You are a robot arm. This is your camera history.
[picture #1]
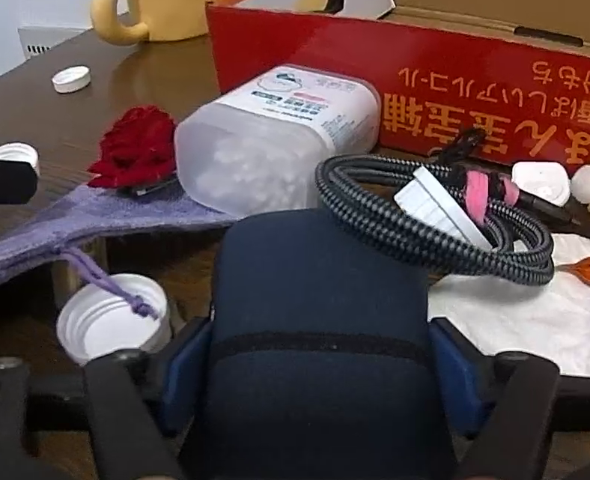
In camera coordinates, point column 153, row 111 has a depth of 261 mm.
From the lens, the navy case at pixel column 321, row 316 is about 126 mm away.
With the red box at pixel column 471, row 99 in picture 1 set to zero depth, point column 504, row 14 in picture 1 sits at 173 mm.
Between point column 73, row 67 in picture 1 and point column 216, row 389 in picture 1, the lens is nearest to point column 216, row 389 in picture 1.
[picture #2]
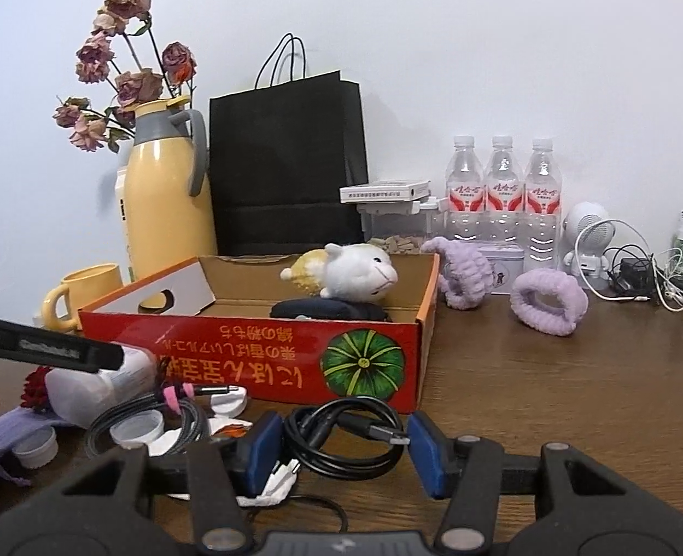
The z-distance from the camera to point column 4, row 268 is 1177 mm.
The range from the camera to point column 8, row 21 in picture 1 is 1214 mm.
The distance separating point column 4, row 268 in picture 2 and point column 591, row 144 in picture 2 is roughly 1830 mm.
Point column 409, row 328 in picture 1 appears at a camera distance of 126 mm.
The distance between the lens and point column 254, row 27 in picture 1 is 280 mm.
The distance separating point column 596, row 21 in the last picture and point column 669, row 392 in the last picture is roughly 607 mm.
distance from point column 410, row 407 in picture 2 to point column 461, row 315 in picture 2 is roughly 217 mm
